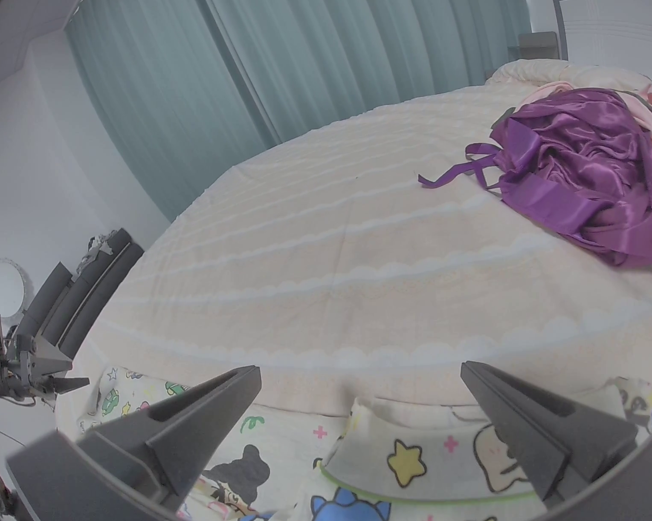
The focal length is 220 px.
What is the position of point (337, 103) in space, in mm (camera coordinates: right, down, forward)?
(49, -930, 1140)

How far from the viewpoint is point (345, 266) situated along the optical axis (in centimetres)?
21.5

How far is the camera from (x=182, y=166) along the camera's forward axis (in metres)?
1.598

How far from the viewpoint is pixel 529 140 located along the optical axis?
0.471ft

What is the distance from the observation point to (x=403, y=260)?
0.186m

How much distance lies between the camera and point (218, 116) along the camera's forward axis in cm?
128.4

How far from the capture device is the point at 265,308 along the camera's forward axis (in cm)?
21.7

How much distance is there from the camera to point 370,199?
28.7cm

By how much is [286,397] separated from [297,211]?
0.927 ft

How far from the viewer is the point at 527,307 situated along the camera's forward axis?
0.106 meters

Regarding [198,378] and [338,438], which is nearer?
[338,438]

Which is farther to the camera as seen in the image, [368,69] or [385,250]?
[368,69]

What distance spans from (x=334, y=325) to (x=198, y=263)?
33.9cm

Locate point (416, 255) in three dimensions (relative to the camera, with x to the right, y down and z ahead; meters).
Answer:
(0.079, -0.004, 0.183)

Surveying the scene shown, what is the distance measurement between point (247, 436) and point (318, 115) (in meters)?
1.482

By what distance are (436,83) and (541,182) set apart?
4.359ft

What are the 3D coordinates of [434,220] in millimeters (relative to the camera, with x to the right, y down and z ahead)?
(109, -41, 204)

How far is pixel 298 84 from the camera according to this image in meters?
1.098

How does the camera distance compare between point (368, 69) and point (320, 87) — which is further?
point (320, 87)

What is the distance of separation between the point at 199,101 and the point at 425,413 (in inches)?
73.38

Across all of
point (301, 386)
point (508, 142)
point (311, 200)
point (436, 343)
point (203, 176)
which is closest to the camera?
point (436, 343)

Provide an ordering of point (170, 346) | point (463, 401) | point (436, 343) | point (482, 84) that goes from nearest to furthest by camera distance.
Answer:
point (463, 401)
point (436, 343)
point (170, 346)
point (482, 84)

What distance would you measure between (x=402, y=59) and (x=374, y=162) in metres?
1.091
